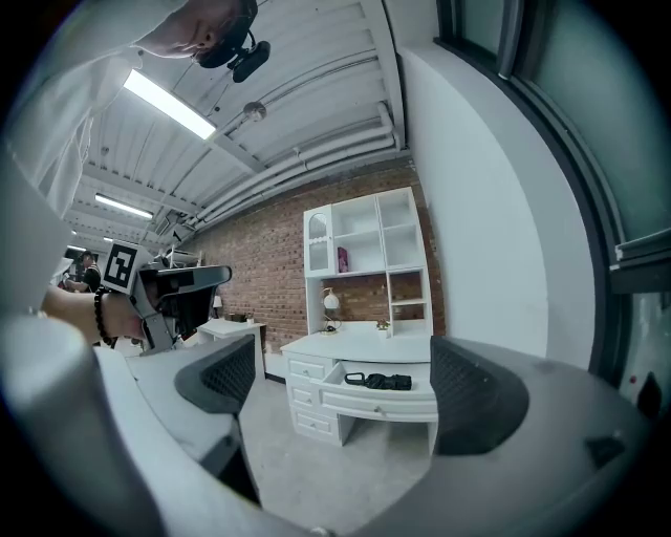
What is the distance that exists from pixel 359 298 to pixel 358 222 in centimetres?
76.8

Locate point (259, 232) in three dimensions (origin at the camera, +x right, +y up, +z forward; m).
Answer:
(-1.186, 0.505, 2.229)

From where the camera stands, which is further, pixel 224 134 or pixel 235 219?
pixel 235 219

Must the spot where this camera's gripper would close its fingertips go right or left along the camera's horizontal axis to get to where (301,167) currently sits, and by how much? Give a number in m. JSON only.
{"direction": "left", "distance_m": 0.424}

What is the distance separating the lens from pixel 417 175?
4.828 feet

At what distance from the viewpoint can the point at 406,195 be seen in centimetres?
125.4

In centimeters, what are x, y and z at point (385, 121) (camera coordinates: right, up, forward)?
(44.7, 137.0, 116.3)

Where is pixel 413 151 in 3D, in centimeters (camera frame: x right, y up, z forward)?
(79.5, 120.4, 137.0)

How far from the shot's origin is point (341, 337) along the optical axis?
126.5cm

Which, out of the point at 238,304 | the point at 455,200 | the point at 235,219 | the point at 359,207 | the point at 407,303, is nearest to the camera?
the point at 455,200

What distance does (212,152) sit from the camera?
155.1cm

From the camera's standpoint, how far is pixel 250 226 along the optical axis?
7.659ft

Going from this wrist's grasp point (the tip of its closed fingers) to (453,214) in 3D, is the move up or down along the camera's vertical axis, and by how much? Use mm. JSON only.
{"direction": "up", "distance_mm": 364}

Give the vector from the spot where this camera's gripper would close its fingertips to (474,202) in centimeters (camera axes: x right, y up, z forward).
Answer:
(60.7, 33.0, 44.0)

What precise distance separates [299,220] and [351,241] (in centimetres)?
85.0

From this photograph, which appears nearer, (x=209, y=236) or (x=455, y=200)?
(x=455, y=200)

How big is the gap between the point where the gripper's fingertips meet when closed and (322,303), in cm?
157.7

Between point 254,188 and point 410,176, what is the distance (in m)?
2.029

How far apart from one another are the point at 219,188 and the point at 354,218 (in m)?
2.565

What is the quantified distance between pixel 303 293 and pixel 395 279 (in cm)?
104.0

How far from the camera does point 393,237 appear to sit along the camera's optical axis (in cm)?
141.6

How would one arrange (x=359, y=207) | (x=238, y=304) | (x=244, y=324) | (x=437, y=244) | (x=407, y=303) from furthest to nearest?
1. (x=238, y=304)
2. (x=244, y=324)
3. (x=359, y=207)
4. (x=437, y=244)
5. (x=407, y=303)

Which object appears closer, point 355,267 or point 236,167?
point 355,267

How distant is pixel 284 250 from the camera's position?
6.547ft

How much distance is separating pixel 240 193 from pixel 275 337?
2.166 m

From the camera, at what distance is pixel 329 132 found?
1579 millimetres

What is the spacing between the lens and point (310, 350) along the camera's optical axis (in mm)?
989
